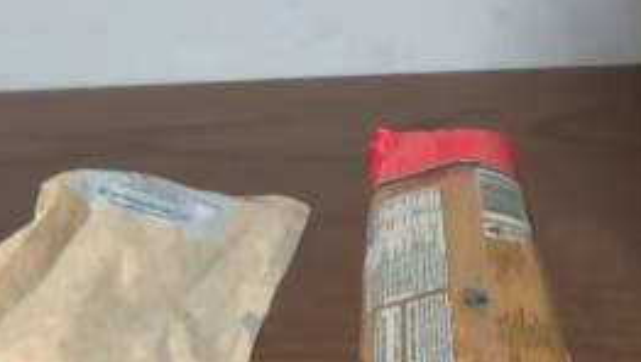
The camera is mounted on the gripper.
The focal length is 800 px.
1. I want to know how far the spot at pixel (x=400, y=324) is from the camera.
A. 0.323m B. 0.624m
A
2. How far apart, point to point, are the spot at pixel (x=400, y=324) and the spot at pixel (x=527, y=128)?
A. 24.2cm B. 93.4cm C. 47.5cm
A
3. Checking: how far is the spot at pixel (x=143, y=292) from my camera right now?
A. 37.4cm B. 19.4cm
A
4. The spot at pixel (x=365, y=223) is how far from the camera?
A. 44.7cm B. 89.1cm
A
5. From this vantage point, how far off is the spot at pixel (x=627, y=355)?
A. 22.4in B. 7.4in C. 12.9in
C
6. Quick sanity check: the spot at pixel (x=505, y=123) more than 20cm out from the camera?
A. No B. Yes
B
